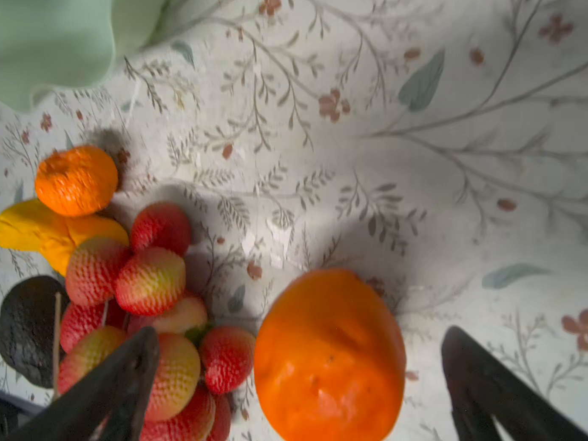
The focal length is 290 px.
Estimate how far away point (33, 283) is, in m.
0.243
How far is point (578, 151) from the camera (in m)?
0.132
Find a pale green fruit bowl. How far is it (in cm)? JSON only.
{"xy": [50, 2], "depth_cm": 23.5}
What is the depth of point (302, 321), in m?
0.119
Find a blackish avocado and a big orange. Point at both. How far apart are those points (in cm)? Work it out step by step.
Blackish avocado: at (28, 305), depth ~ 23.1 cm
Big orange: at (328, 353), depth ~ 11.0 cm
Offset in the image plane ~ 23.3 cm
Depth offset = 23.1 - 11.0 = 12.1 cm
Total distance = sqrt(offset in the image plane**2 + depth offset**2) = sqrt(23.3**2 + 12.1**2) = 26.3 cm
